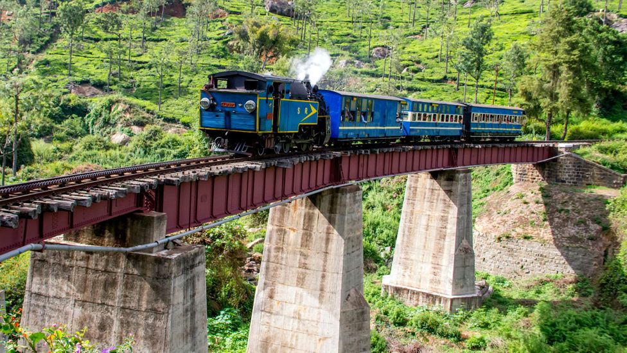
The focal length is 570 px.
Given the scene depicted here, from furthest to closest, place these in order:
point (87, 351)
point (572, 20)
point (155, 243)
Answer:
1. point (572, 20)
2. point (155, 243)
3. point (87, 351)

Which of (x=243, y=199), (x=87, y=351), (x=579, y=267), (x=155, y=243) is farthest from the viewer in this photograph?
(x=579, y=267)

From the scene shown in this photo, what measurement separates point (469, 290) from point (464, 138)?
448 inches

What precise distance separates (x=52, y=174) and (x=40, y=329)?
39476 mm

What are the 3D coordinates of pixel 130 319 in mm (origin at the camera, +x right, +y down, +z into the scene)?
(-4216, 3290, 13211)

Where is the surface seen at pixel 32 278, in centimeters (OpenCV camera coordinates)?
(-681, 246, 1388)

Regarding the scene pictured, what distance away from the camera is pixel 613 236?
131 feet

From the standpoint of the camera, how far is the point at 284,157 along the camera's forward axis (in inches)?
839

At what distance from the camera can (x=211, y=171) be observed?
1616cm

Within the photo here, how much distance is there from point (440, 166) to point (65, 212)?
26.4m

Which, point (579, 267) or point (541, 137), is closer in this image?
point (579, 267)

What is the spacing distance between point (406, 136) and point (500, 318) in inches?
475

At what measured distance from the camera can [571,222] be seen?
42.9 meters

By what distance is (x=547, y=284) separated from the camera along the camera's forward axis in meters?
39.8

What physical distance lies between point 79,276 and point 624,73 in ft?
245

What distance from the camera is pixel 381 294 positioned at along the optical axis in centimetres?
3672

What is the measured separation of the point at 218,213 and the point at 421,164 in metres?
17.7

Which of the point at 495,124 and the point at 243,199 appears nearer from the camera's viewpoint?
the point at 243,199

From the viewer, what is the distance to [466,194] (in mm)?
35875

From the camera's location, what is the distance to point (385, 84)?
7575cm

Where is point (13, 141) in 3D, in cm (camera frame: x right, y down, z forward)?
(-2517, -291, 4809)

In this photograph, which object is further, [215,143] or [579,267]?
[579,267]

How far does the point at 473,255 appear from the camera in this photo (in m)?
35.9
